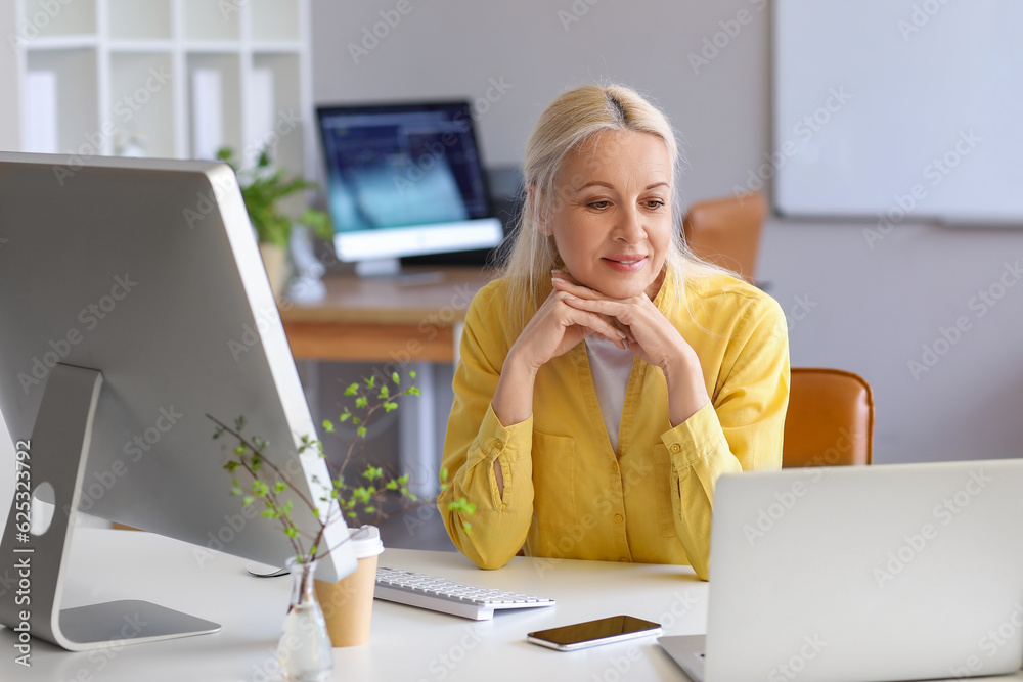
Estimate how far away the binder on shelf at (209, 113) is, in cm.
798.2
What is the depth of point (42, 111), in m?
6.54
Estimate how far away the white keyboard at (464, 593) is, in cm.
362.5
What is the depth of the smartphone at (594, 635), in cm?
349.3
